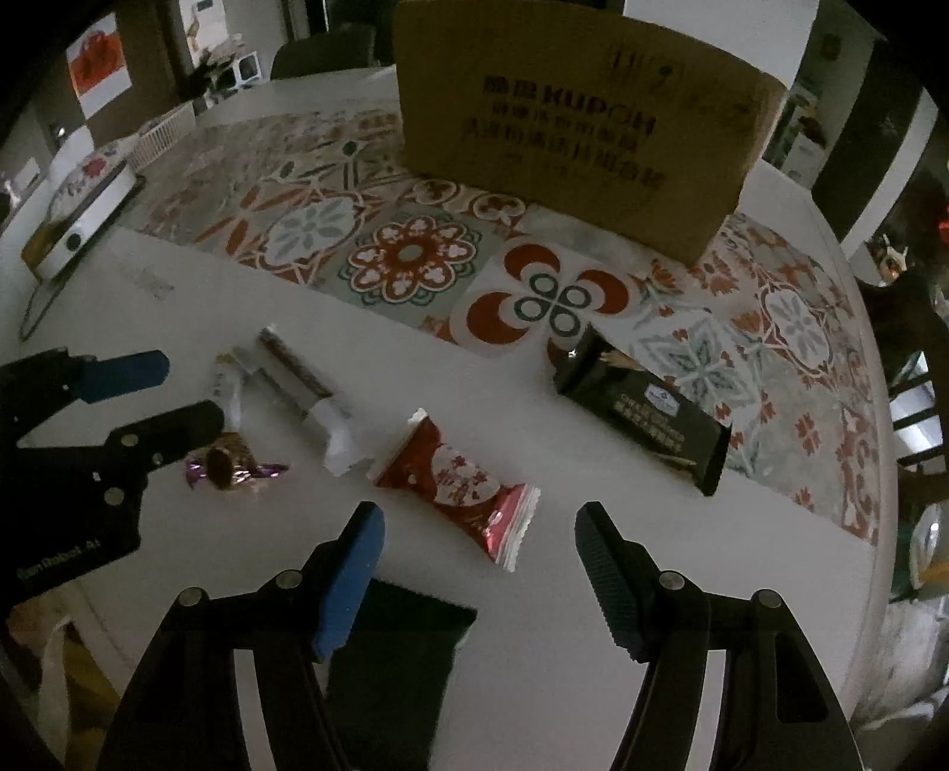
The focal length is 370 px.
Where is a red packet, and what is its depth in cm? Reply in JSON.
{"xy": [496, 512], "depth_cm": 12.6}
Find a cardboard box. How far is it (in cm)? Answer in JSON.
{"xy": [630, 127], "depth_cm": 14.2}
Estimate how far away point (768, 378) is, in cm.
17.3
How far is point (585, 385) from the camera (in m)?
0.16
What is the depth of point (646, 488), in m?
0.15
